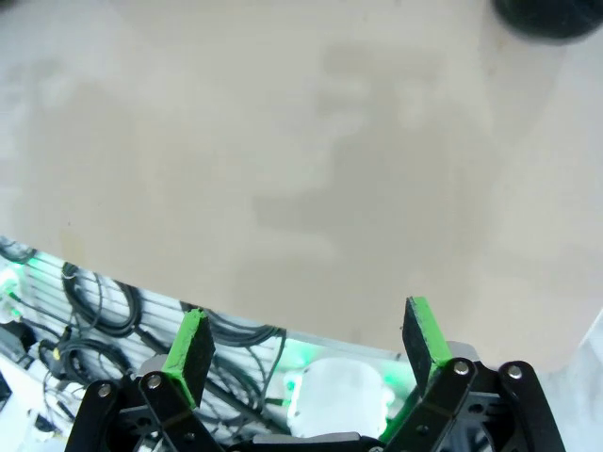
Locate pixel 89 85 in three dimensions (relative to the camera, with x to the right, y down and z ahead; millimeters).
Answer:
(-197, -138, 251)

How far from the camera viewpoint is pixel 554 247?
246 millimetres

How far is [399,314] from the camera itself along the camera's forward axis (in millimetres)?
298

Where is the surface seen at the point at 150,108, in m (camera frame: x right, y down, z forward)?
(-0.127, -0.105, 0.254)

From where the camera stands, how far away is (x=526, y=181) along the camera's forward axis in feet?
0.753

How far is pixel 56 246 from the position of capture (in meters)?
0.339

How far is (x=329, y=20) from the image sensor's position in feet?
0.679

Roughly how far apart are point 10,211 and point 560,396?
1844 millimetres

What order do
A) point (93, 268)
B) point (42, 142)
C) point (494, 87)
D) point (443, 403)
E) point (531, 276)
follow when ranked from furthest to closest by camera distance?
point (93, 268), point (42, 142), point (531, 276), point (494, 87), point (443, 403)

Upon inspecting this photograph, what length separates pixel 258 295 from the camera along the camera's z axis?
31.3 centimetres

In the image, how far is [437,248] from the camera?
0.873ft

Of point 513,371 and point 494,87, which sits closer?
point 513,371

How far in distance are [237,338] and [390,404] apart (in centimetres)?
27.9

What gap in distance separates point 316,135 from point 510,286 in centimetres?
21.7

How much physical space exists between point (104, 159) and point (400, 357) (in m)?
0.482

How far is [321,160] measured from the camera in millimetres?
252

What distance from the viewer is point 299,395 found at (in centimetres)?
48.1

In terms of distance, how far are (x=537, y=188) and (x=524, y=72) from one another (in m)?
0.094

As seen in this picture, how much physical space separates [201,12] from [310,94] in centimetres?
11.0

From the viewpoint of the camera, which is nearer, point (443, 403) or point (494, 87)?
point (443, 403)

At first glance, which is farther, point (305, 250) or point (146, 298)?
point (146, 298)

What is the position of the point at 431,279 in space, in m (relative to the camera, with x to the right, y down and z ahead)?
(0.111, 0.039, 0.278)

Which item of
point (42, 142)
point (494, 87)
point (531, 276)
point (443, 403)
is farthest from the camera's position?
point (42, 142)
